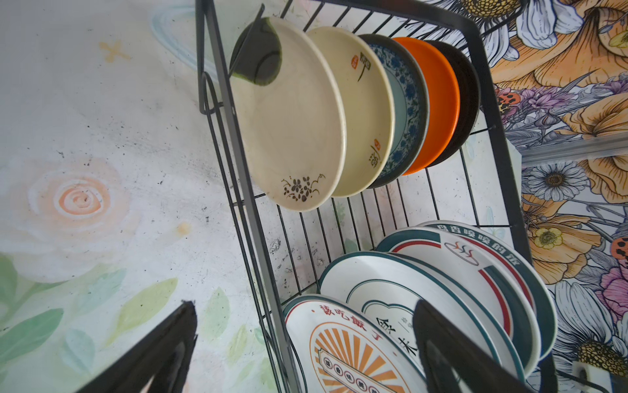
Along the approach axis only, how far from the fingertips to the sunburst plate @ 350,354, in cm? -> 5.0 cm.
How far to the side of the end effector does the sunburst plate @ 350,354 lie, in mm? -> 40 mm right.
